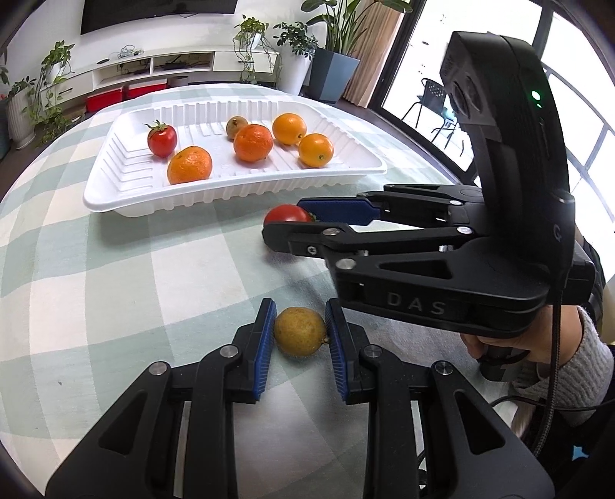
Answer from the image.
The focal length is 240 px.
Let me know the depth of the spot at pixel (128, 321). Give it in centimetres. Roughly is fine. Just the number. 10
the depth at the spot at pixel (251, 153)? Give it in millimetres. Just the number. 212
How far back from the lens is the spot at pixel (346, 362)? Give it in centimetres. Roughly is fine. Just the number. 7
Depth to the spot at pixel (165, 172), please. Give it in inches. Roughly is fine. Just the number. 7
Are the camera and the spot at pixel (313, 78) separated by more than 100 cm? yes
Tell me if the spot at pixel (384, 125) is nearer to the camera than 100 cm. no
